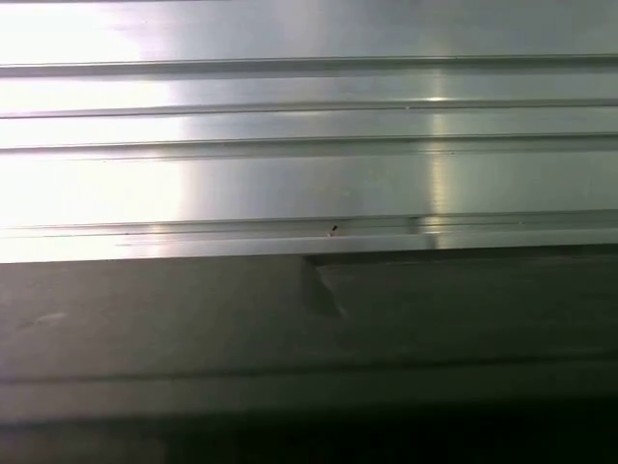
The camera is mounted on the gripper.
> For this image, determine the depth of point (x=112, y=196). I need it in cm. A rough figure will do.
Close to 19 cm.
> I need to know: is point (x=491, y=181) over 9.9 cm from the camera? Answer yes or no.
yes
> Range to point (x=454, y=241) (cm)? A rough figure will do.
20 cm or so.
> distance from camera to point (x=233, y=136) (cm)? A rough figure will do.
It's about 19 cm away.
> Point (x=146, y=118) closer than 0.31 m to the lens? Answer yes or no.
yes
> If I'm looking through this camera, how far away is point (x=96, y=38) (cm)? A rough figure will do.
It's about 18 cm away.
